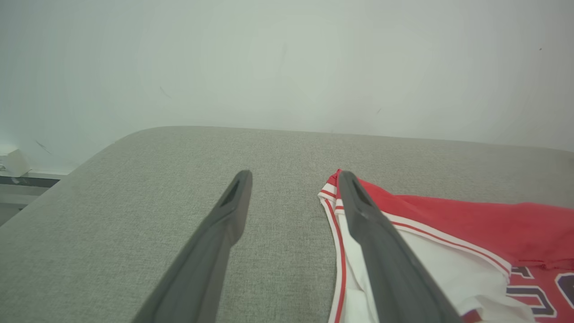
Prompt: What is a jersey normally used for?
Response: It is normally worn on the upper body, often for playing or supporting a sport.

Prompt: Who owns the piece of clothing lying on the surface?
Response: I can't tell from the photo who owns it.

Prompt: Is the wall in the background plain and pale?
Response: Yes, it is.

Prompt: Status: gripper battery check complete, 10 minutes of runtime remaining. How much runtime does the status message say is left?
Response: The status message says 10 minutes of runtime are left.

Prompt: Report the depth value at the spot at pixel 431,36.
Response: 19.6 in

